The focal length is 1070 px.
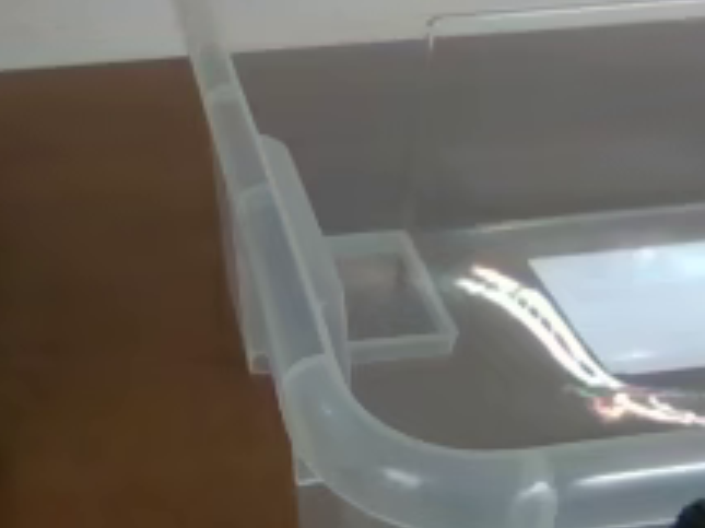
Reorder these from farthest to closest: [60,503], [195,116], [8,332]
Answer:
1. [195,116]
2. [8,332]
3. [60,503]

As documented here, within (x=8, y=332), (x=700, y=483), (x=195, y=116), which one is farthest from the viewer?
(x=195, y=116)

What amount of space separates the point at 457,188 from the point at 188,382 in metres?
0.142

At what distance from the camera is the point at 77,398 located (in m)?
0.363

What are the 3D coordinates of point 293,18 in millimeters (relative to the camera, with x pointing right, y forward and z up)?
(-22, 387, 90)

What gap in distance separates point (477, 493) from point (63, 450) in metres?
0.207

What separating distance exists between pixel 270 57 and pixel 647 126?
157 mm

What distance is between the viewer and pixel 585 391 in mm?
376

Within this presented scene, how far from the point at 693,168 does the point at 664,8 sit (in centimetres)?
7.5

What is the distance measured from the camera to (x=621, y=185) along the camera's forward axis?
46.1 cm

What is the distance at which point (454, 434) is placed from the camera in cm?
35.5

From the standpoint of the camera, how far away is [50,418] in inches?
13.87

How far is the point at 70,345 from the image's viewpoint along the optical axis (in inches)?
15.14

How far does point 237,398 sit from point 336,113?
0.387ft

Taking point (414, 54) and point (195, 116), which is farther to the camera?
point (195, 116)

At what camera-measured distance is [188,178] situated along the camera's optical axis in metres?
0.491

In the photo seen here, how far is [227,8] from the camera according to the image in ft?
1.244

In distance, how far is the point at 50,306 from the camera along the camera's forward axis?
405 millimetres

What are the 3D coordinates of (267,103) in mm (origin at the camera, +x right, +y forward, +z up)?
(-33, 404, 61)

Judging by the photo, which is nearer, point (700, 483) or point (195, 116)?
point (700, 483)

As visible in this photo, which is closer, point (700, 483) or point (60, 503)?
point (700, 483)

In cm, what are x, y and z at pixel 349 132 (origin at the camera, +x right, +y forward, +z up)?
(-0.3, 42.0, 5.1)

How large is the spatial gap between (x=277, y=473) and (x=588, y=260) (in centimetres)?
16.8
